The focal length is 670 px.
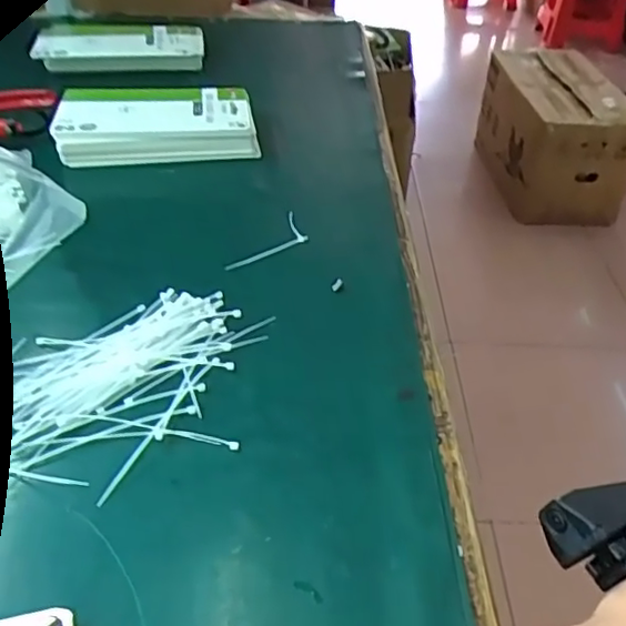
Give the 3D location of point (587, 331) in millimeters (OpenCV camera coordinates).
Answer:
(663, 44, 1609)

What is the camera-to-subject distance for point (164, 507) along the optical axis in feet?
1.128

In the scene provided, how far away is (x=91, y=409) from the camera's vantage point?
38.5 cm

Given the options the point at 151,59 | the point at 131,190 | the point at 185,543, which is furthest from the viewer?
the point at 151,59

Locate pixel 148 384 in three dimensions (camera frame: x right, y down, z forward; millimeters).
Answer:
(-99, 43, 401)

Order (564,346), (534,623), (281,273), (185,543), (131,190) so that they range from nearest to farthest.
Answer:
(185,543)
(281,273)
(131,190)
(534,623)
(564,346)

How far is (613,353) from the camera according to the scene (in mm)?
1619

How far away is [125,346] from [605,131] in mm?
1775

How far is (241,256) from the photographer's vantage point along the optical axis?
0.513 meters

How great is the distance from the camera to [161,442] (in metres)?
0.371

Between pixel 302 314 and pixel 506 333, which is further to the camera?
pixel 506 333

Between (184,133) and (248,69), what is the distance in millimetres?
263

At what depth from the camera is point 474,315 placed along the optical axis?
1.638m

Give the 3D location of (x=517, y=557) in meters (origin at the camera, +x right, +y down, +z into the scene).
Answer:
(0.366, 0.438, 1.192)

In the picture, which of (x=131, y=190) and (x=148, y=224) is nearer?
(x=148, y=224)

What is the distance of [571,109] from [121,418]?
2063mm

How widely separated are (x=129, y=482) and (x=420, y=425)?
0.165 metres

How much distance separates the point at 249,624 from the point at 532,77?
2.113 m

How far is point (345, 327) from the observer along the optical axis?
46.1cm

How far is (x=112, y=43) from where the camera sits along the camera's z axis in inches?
32.56

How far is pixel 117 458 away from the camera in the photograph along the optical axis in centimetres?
36.4

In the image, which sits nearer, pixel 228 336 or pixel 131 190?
pixel 228 336
